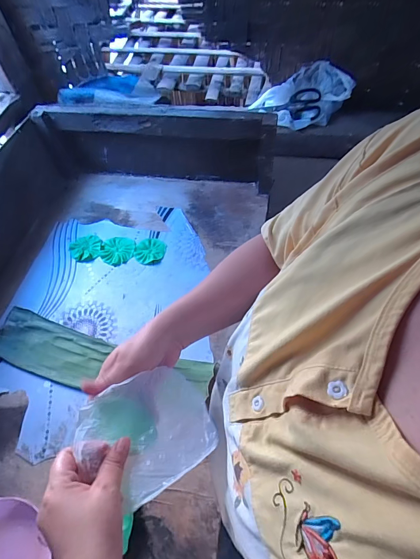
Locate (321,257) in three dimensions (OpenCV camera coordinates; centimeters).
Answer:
(8.8, -1.7, 27.4)

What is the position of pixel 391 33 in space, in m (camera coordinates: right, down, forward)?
(0.348, -0.473, 0.662)

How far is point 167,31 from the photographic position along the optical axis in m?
1.023

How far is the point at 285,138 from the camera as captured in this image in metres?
0.782

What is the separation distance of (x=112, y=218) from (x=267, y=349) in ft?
2.101

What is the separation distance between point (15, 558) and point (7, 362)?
0.299 m

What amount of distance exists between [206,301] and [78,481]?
0.707 ft

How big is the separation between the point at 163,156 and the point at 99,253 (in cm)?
26.9

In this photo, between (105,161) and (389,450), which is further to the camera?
(105,161)

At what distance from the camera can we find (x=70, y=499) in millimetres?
280

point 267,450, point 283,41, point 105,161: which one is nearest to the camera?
point 267,450

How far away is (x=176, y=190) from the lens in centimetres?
85.3

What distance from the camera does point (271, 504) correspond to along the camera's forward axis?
24.1 cm

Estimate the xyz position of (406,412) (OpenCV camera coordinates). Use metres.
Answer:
(0.112, 0.076, 0.196)

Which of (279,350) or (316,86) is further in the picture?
(316,86)

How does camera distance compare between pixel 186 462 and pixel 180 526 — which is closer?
pixel 186 462

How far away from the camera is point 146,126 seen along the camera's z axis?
74.4 cm

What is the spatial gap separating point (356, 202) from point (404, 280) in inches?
3.07

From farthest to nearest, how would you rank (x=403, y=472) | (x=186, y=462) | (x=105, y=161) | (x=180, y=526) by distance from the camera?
1. (x=105, y=161)
2. (x=180, y=526)
3. (x=186, y=462)
4. (x=403, y=472)

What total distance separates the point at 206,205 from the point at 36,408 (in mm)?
542

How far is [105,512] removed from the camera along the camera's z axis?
0.901ft

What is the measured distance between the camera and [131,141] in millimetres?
774

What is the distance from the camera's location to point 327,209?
0.958 ft
